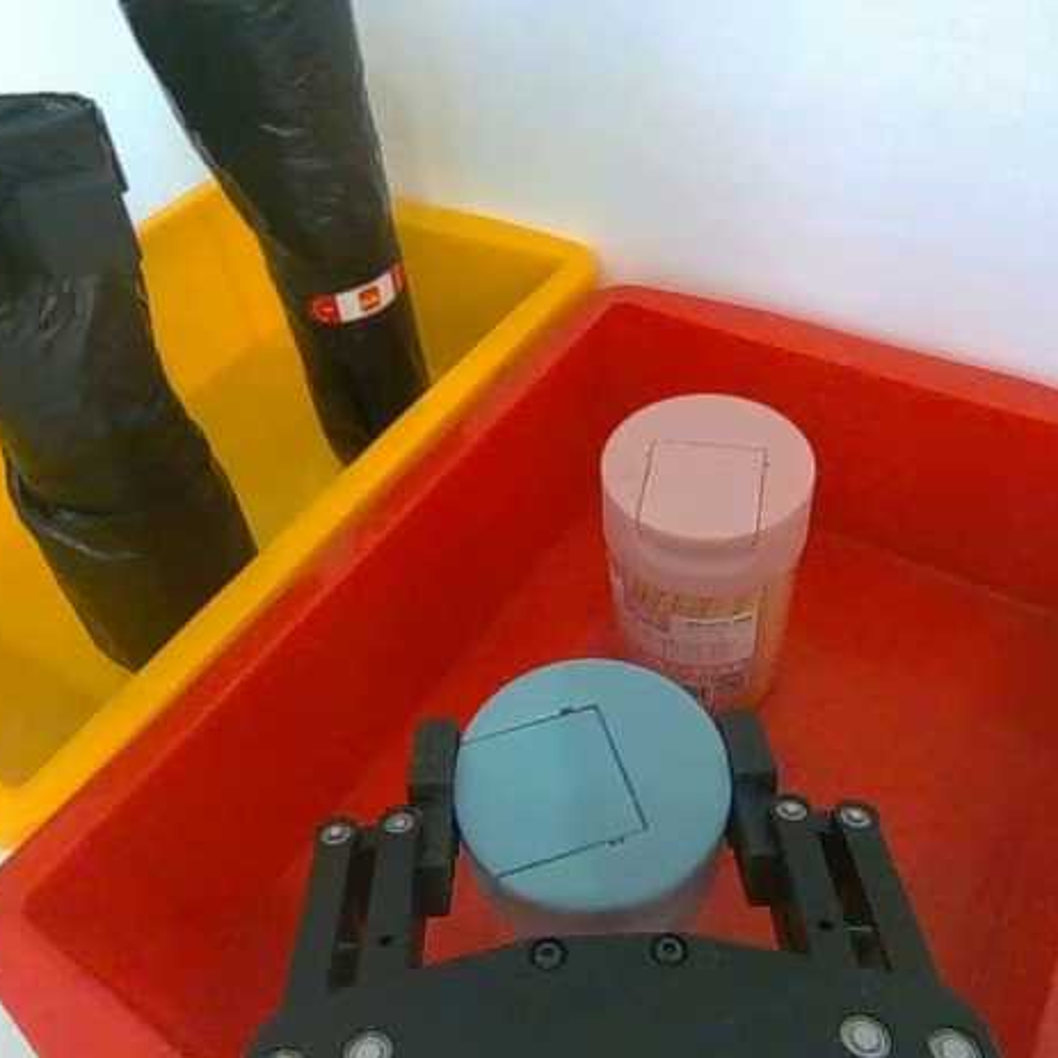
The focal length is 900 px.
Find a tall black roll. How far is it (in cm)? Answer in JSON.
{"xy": [286, 163], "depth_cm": 24.3}
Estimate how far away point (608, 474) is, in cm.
21.0
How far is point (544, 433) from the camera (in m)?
0.271
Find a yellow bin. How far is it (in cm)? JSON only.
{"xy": [483, 266], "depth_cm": 32.6}
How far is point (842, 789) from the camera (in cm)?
23.8
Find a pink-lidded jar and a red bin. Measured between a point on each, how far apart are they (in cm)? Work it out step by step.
Pink-lidded jar: at (707, 538), depth ≈ 19.5 cm
Red bin: at (1008, 597), depth ≈ 26.8 cm
Difference across the image ≈ 10.5 cm
Depth difference = 26.8 - 19.5 = 7.3 cm
Straight-line distance = √(difference across the image² + depth difference²) = √(10.5² + 7.3²) = 12.8 cm
